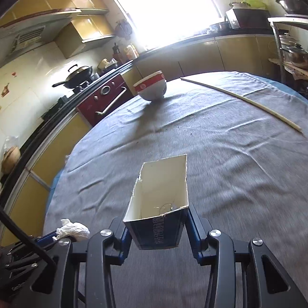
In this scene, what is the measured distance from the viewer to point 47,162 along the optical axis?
0.53 meters

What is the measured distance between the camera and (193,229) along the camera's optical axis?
79 millimetres

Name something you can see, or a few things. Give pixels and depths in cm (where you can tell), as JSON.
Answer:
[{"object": "long pale stick", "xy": [251, 102], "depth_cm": 28.6}, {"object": "open blue carton", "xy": [161, 201]}]

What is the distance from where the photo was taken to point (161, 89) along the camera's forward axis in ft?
1.55

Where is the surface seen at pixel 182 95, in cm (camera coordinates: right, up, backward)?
(9.5, 19.7, -45.8)

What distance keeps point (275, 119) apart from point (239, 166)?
15.7 centimetres

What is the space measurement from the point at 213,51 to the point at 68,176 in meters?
1.48

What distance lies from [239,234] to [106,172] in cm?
30.7

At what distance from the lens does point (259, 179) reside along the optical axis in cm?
16.5

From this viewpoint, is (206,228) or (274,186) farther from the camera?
(274,186)

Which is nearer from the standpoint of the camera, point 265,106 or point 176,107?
point 265,106

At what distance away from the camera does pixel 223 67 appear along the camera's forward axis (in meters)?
1.11

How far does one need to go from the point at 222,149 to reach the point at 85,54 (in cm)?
200.7

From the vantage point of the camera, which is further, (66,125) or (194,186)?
(66,125)

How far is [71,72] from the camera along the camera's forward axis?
0.99 metres

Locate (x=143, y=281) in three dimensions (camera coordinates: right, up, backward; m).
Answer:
(-0.016, -0.165, -0.136)

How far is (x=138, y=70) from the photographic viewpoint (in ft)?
4.55

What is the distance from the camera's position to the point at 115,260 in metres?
0.06
